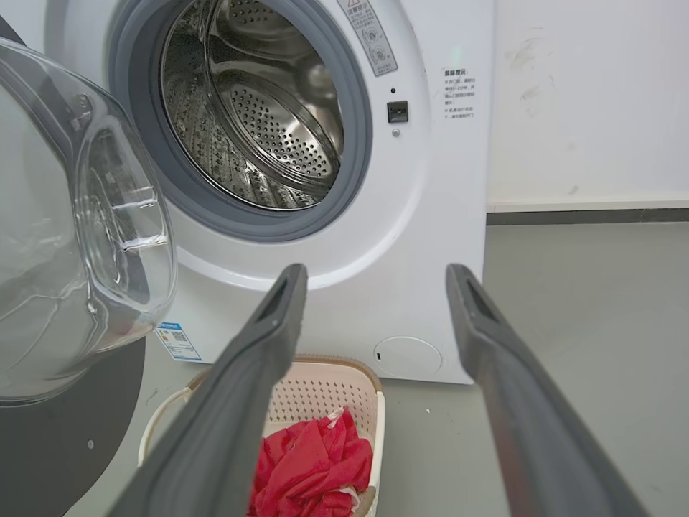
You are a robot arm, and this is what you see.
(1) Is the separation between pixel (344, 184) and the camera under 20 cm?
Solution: nope
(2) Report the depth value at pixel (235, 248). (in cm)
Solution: The depth is 56.1 cm.
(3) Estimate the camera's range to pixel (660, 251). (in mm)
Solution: Depth: 826 mm.
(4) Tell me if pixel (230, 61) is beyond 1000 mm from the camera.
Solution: nope
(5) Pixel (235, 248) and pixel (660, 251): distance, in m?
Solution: The distance is about 1.000 m.
